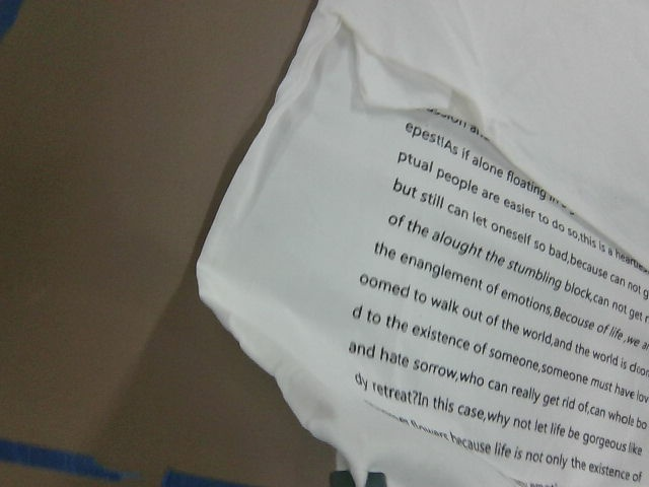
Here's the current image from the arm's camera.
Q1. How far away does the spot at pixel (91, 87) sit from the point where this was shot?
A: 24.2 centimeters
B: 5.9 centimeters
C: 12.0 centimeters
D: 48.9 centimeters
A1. A

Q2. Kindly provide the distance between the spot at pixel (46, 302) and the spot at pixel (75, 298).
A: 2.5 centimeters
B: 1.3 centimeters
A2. B

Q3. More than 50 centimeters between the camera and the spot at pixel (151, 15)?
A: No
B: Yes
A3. A

